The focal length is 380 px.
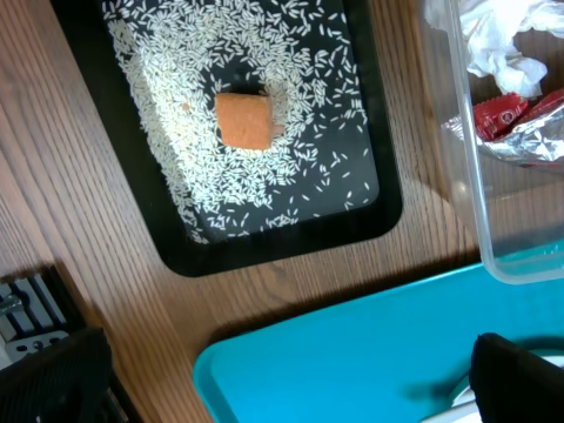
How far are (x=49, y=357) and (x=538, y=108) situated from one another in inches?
10.92

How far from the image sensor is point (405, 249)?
323 mm

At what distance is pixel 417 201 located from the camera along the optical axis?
12.09 inches

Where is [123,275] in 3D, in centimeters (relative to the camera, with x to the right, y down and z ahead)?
(-14.4, 5.8, 35.1)

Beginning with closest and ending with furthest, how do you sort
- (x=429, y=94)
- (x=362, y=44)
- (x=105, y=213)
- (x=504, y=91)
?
(x=504, y=91) → (x=362, y=44) → (x=429, y=94) → (x=105, y=213)

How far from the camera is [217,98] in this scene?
265 millimetres

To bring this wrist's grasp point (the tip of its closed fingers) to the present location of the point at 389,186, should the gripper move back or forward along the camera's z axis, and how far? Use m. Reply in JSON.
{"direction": "forward", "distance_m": 0.191}

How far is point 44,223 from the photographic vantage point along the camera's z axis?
1.107 ft

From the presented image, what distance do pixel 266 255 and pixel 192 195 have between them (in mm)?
78

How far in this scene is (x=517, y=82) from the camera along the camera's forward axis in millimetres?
229

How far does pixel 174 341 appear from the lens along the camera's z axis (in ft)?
1.226

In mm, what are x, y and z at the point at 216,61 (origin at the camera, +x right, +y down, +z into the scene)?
(-47, -108, 276)

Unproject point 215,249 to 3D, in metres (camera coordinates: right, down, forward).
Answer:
(-0.056, 0.032, 0.326)

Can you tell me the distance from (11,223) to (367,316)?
327mm

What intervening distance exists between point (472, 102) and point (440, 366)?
245mm

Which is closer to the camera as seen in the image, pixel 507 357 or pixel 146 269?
pixel 507 357

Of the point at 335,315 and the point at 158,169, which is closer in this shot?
the point at 158,169

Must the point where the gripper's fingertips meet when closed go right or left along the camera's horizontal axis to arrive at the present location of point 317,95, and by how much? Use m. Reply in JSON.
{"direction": "right", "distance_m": 0.025}

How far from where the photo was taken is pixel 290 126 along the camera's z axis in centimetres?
28.9

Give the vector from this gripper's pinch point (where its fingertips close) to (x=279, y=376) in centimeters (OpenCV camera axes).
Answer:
(-0.4, 13.0, 28.2)

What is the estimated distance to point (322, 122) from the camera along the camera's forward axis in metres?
0.287

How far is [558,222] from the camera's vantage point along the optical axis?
1.000 feet

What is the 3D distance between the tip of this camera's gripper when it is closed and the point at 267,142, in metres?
0.197

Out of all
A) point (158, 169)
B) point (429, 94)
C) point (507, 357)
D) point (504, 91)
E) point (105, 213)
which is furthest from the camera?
point (105, 213)

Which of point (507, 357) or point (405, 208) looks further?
point (405, 208)

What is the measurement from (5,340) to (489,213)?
0.442 metres

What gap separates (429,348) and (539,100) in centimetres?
23.0
